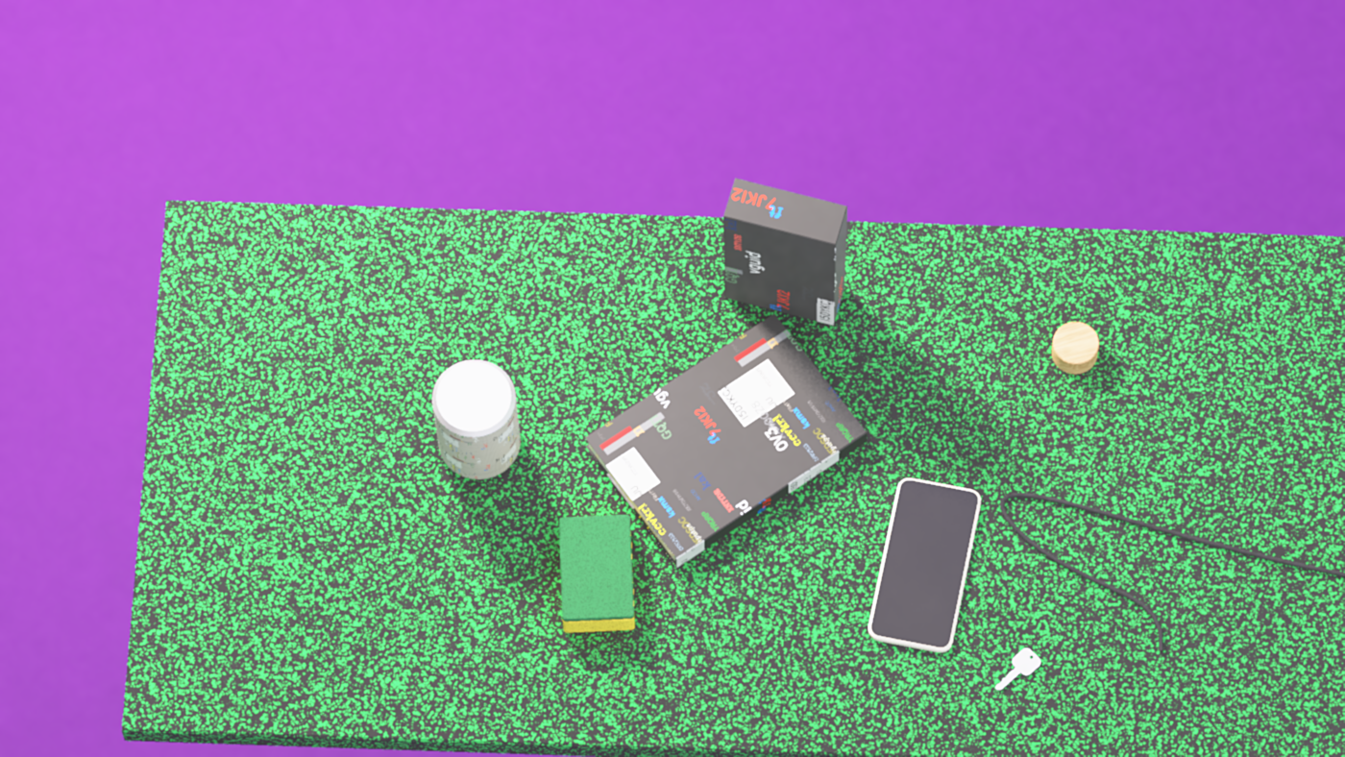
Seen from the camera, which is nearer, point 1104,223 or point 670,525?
point 670,525

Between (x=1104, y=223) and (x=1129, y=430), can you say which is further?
(x=1104, y=223)

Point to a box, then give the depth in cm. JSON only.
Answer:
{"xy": [784, 251], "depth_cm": 484.9}

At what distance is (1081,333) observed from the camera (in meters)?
4.937

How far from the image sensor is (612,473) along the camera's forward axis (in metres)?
4.894

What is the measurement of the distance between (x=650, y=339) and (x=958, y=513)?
12.89 inches

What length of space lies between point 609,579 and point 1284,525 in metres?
0.610

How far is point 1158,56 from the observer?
5856 millimetres

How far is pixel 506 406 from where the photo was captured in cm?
482.6

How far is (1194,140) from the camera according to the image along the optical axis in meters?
5.817

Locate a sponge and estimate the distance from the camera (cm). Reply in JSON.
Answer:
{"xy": [597, 573], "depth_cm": 484.4}

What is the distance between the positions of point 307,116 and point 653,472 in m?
1.085

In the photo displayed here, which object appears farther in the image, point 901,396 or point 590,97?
point 590,97

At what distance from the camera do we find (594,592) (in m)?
4.837

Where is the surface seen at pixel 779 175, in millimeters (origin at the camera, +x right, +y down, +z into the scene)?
(114, -217, 5808)

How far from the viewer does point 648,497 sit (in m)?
4.885

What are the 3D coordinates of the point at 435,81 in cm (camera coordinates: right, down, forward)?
(-25.5, -32.0, 585.8)

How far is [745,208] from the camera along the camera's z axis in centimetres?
481.9

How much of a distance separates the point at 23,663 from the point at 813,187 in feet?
3.205
